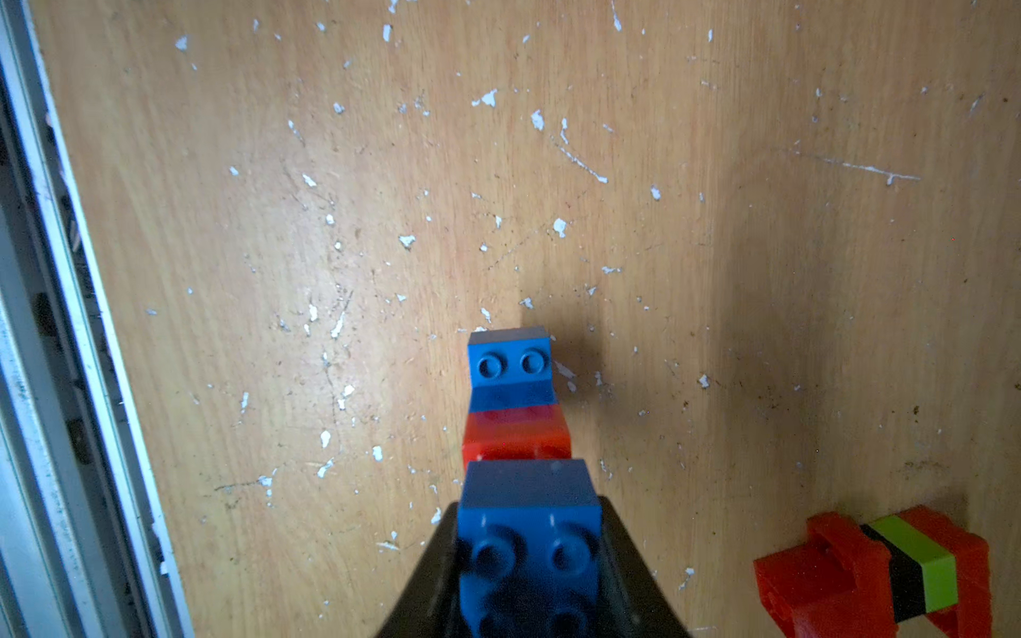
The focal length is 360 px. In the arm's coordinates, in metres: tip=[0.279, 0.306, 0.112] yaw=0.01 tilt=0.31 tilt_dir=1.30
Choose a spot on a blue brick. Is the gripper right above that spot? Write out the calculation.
Blue brick: pixel (529, 512)
Going straight down, the gripper lands at: (519, 520)
Gap right in the picture ≈ 0.000 m
Gap up in the picture ≈ 0.016 m
Picture right, in the arm's axes = (cos(yaw), sin(yaw)) = (cos(0.01), sin(0.01)) = (1.000, 0.010)
Picture up, in the arm's axes = (-sin(yaw), cos(yaw)) = (-0.010, 1.000)
Move = gap right × picture right + gap up × picture up = 0.000 × (1.000, 0.010) + 0.016 × (-0.010, 1.000) = (0.000, 0.016) m
New position = tip + move = (0.279, 0.306) + (0.000, 0.016) = (0.279, 0.322) m
Length of the move = √(0.000² + 0.016²) = 0.016 m
Lined up (within 0.02 m)? 0.016 < 0.02, so yes
